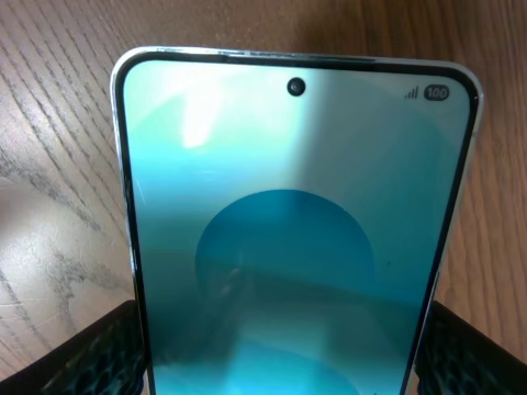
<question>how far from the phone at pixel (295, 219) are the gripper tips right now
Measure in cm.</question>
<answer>3.4 cm.</answer>
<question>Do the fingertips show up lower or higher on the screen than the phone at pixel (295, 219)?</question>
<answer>Lower.</answer>
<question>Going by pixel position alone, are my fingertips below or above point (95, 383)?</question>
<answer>Above.</answer>
